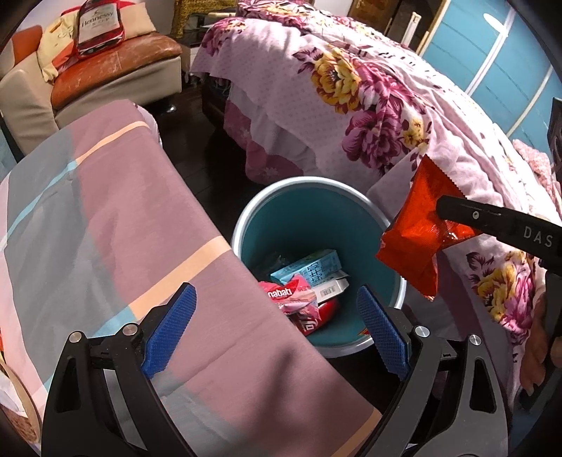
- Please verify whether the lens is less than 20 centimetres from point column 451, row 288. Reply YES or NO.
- NO
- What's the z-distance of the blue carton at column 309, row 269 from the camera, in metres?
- 0.359 metres
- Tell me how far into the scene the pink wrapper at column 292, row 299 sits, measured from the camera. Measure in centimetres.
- 29.6 centimetres
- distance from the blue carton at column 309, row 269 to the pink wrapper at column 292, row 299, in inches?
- 3.1 inches
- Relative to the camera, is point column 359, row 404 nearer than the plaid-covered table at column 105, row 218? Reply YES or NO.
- YES
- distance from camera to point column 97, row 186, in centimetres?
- 16.7 centimetres
